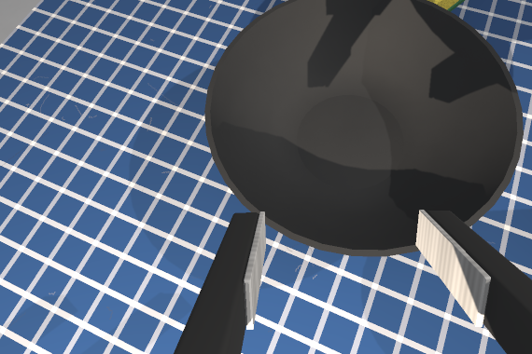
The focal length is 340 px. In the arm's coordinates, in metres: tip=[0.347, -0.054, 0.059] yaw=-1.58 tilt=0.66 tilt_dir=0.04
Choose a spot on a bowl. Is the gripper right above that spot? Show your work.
Bowl: pixel (362, 119)
Spot straight below the gripper: (332, 250)
Gap right in the image ≈ 0.029 m
Gap up in the image ≈ 0.095 m
Image right, in the arm's axes = (cos(yaw), sin(yaw)) = (cos(-1.58), sin(-1.58)) = (-0.009, -1.000)
Image up, in the arm's axes = (-sin(yaw), cos(yaw)) = (1.000, -0.009)
Move = gap right × image right + gap up × image up = 0.029 × (-0.009, -1.000) + 0.095 × (1.000, -0.009) = (0.095, -0.030) m
Goal = tip + move = (0.347, -0.054) + (0.095, -0.030) = (0.442, -0.084) m
Distance to move = √(0.095² + (-0.030)²) = 0.100 m
Lined up (within 0.02 m)? 0.100 ≥ 0.02, so no
